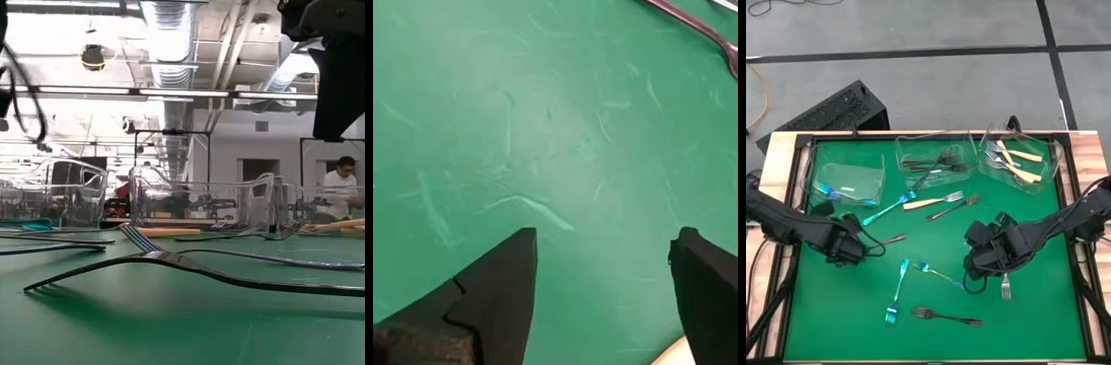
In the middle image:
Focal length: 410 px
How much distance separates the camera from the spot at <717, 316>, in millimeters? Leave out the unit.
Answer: 77
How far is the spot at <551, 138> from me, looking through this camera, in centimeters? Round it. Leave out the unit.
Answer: 23
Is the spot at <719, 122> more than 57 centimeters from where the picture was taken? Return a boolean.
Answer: false
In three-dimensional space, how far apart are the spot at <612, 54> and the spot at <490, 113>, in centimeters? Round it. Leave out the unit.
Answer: 8
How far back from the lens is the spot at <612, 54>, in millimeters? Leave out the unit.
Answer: 238
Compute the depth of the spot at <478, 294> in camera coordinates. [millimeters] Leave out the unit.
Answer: 69
